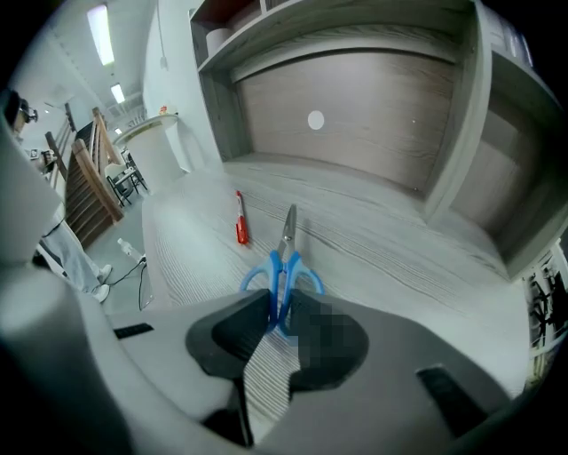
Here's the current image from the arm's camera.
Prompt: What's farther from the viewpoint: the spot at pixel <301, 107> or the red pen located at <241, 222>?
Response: Looks like the spot at pixel <301, 107>.

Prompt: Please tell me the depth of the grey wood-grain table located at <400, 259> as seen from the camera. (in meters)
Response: 0.127 m, roughly.

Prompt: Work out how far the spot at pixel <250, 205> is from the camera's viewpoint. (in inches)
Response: I'd estimate 9.0 in.

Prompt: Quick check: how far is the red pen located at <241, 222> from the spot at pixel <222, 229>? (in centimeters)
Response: Just about 3.5 cm.

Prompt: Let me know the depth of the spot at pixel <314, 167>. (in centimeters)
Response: About 32.4 cm.

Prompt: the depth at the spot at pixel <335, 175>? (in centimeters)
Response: Depth: 28.6 cm.

